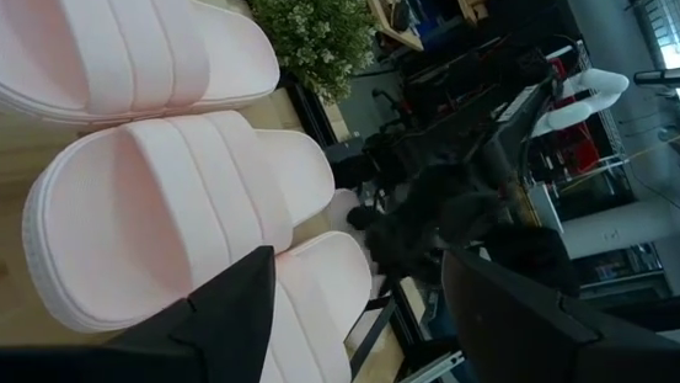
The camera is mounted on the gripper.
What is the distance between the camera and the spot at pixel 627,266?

Close to 465.7cm.

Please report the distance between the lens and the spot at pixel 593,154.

Its depth is about 355.5cm.

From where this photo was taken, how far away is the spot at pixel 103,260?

Approximately 17.8cm.

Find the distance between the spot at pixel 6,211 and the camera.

29.2cm, roughly.

